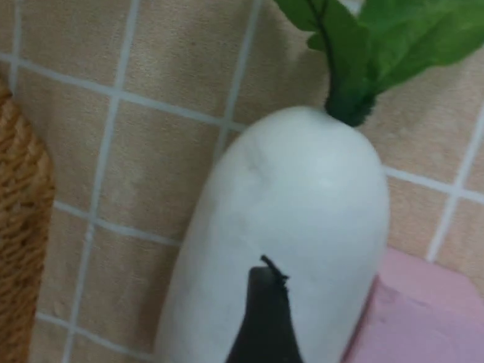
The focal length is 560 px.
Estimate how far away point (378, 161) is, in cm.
15.2
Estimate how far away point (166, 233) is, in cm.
20.1
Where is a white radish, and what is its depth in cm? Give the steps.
Location: (287, 216)
Edges: (188, 227), (367, 294)
Size in pixels = √((367 − 188)² + (294 − 227)²) = 191 px
Physical size ≈ 5.2 cm
Distance from the camera = focal length × physical size ÷ size in pixels = 560 × 5.2 ÷ 191 = 15.2 cm
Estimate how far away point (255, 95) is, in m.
0.184
